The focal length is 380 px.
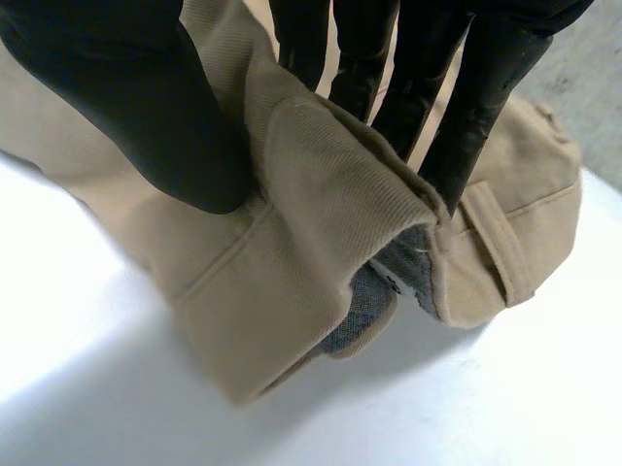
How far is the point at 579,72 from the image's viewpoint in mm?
556

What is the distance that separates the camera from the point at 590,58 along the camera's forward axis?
543mm

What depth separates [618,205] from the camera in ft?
1.82

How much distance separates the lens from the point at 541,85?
0.59 m

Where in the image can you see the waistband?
(330, 194)

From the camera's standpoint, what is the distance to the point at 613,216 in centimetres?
53.8

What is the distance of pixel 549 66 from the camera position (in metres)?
0.57

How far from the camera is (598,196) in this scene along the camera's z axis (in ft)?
1.82
